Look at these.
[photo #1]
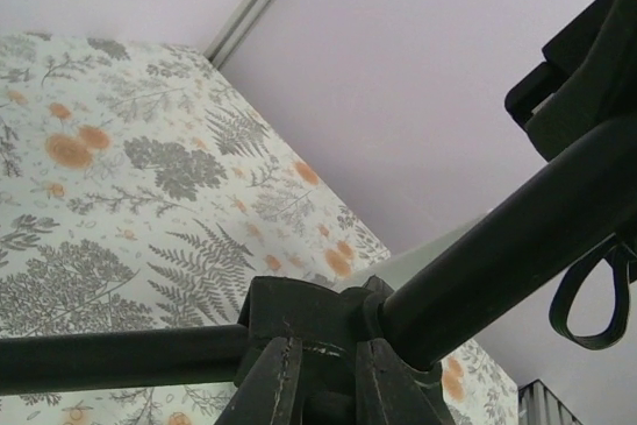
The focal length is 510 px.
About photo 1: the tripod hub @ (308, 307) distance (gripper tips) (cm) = 2.1
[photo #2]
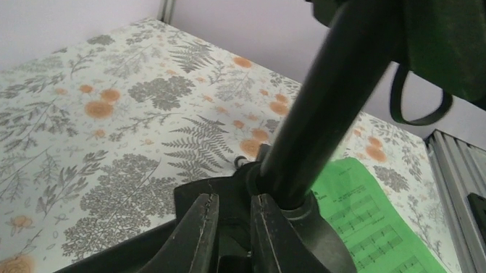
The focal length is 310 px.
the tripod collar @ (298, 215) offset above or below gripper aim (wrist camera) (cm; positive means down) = 1.2
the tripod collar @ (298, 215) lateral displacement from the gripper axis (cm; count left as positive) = -2.2
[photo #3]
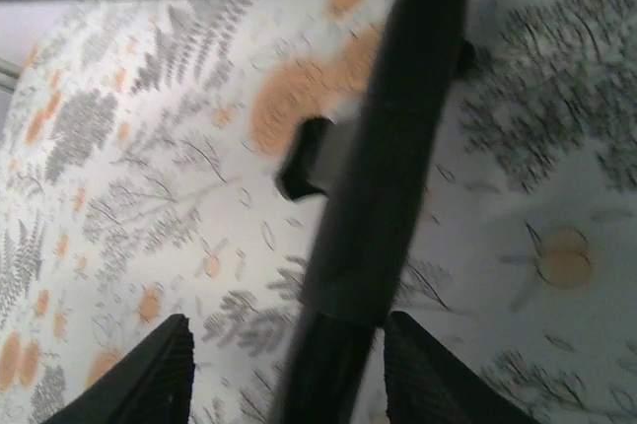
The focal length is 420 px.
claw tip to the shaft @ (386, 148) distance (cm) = 4.8
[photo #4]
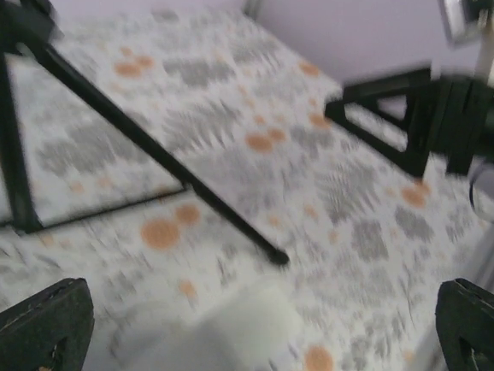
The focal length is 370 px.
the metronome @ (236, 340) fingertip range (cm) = 27.5
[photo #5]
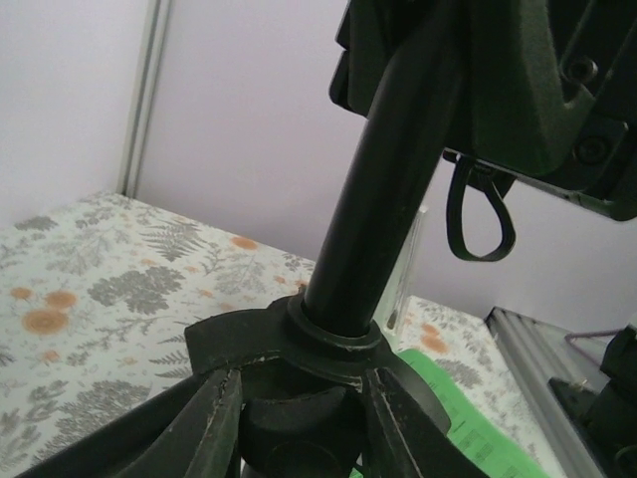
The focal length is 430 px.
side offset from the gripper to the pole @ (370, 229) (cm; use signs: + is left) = -1.5
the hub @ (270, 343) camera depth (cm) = 10.2
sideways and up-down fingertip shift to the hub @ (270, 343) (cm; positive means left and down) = 0.8, -0.5
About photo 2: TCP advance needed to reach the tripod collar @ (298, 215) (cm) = 1.1
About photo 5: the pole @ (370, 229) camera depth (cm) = 9.9
